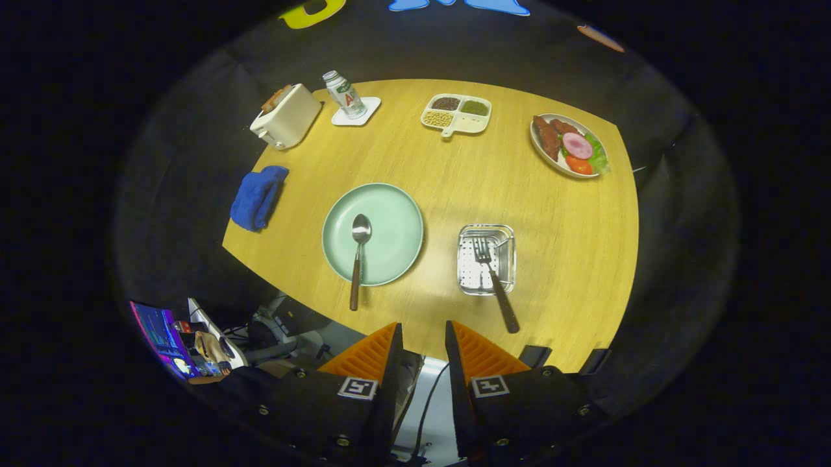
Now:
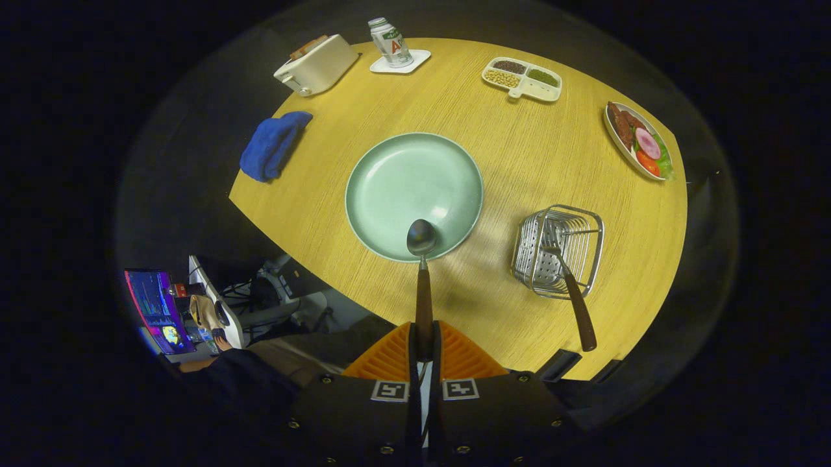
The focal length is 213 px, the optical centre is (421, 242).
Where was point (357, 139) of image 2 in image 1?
[326, 191]
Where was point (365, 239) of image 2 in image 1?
[341, 273]
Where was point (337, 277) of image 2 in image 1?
[324, 305]
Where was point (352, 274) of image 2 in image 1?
[336, 301]
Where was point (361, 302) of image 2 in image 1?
[345, 323]
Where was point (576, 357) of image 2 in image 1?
[546, 350]
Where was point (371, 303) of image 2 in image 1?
[353, 323]
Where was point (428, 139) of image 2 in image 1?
[380, 188]
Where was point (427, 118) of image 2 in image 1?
[378, 168]
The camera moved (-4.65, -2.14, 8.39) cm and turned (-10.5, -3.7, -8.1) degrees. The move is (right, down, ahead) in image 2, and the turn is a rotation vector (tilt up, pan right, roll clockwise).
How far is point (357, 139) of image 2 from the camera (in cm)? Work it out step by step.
In image 1: (326, 191)
Lens distortion: too large to triangulate
Estimated depth: about 35.3 cm
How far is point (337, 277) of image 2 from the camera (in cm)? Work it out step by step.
In image 1: (324, 305)
Lens distortion: too large to triangulate
Estimated depth: about 34.8 cm
